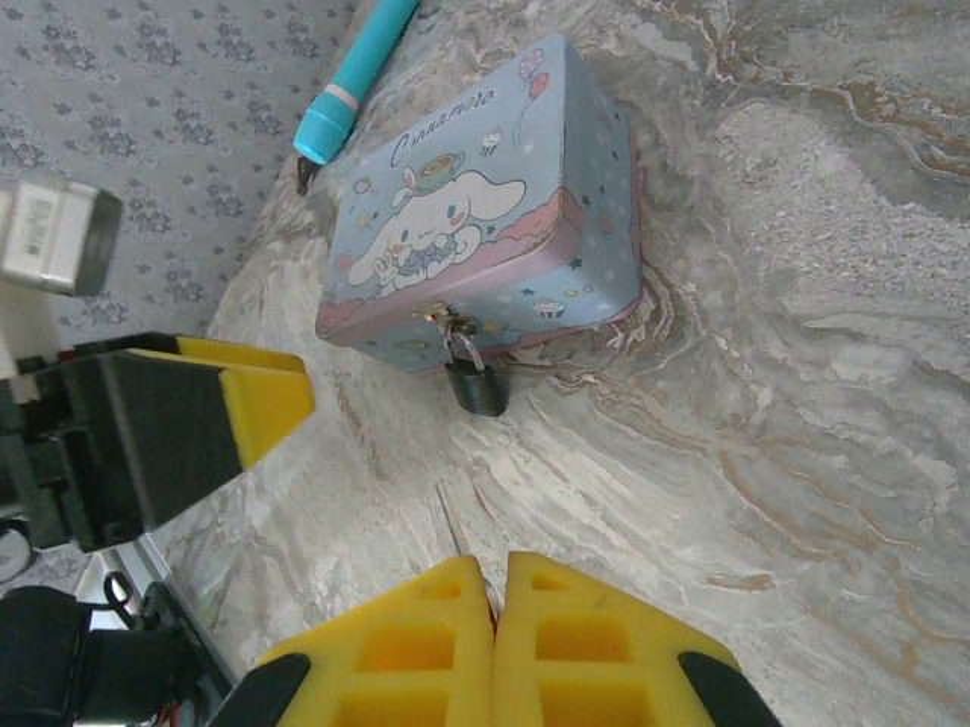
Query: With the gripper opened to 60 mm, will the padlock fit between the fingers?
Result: Yes
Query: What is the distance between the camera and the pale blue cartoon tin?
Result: 269 mm
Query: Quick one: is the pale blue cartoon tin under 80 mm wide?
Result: No
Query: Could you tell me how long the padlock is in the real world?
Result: 52 mm
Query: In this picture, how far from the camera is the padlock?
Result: 311 mm
